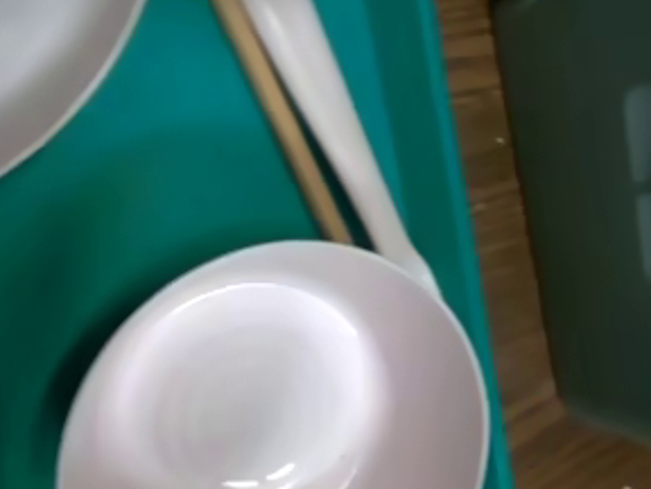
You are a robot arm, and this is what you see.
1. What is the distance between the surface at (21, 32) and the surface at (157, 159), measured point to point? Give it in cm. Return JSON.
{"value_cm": 5}
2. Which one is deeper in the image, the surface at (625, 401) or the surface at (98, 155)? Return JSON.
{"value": "surface at (625, 401)"}
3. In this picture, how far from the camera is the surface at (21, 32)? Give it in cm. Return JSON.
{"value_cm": 20}
